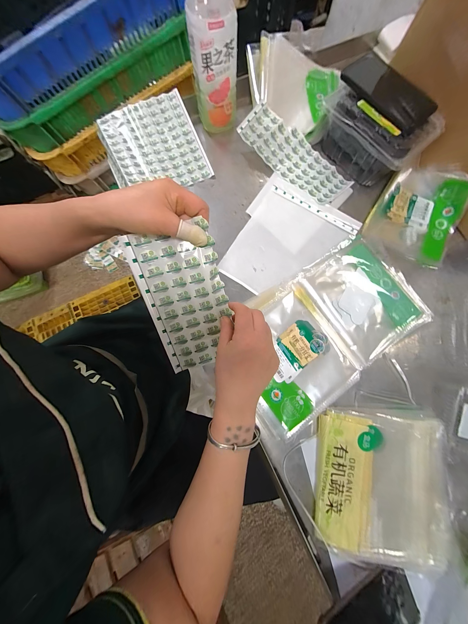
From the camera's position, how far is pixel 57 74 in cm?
44.4

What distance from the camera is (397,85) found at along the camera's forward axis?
0.47 m

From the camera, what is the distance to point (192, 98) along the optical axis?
46.5 cm

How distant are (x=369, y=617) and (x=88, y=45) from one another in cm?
112.8

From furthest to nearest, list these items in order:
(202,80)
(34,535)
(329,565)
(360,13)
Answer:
(360,13)
(202,80)
(329,565)
(34,535)

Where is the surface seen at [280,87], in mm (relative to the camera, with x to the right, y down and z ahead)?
(111, -535, 480)

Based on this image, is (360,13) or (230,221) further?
(360,13)

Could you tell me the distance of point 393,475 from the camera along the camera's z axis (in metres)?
0.33

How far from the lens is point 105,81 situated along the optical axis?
49.1 centimetres

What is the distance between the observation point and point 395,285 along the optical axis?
408 millimetres

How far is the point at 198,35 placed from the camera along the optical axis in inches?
13.41

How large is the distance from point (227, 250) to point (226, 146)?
26.8cm

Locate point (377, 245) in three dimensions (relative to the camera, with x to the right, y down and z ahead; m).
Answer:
(0.307, -0.143, 0.432)

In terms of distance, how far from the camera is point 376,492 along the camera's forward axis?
0.33m

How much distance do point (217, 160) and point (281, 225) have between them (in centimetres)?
22.3

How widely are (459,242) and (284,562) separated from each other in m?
1.46

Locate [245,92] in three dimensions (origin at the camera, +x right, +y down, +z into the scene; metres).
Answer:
(0.028, -0.546, 0.501)

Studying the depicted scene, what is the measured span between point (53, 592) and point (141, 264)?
0.977 ft

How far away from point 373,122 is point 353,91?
0.297ft

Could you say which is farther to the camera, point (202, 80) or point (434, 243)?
point (434, 243)

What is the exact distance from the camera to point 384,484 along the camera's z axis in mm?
324

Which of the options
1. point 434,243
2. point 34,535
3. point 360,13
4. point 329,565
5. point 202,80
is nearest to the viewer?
point 34,535

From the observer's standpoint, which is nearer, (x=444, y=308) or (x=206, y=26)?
(x=206, y=26)
